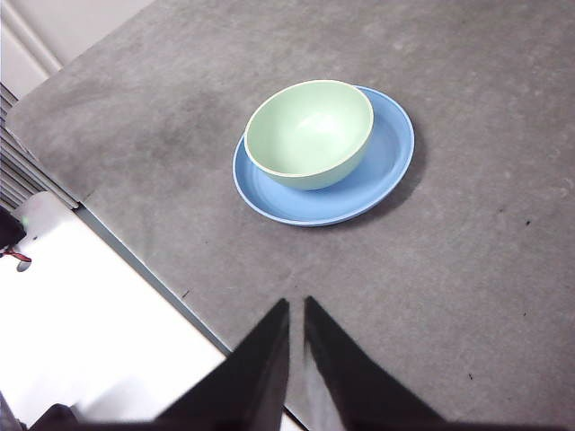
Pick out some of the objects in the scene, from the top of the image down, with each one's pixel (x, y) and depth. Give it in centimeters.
1. light green bowl: [313, 134], 46.3 cm
2. blue plate: [389, 152], 43.5 cm

